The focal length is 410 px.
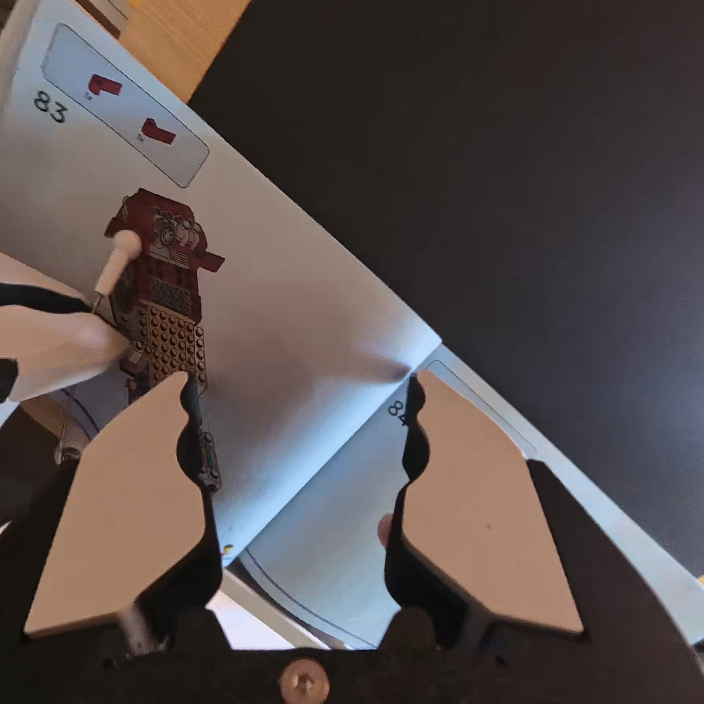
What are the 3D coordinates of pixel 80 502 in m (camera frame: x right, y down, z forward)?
(-0.053, 0.029, 0.070)

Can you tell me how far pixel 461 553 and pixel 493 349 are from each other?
4.04 inches

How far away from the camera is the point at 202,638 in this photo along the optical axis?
0.050 m

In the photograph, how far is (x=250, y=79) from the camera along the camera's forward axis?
5.67 inches

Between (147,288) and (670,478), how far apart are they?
216 millimetres

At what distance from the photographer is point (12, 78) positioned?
0.132 meters

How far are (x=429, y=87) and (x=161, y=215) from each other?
97 millimetres

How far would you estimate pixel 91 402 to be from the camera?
149mm

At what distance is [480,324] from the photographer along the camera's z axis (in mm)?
158

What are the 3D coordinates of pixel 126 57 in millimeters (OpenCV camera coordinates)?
(-72, -91, 132)

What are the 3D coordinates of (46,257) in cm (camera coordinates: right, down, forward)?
(-11.5, -3.4, 14.5)

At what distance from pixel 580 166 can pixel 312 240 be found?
9.1 centimetres

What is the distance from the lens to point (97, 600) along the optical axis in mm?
54

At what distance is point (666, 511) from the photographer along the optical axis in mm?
179

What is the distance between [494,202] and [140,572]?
149 millimetres

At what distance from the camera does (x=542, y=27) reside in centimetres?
14.5

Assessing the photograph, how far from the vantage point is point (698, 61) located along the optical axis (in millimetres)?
149
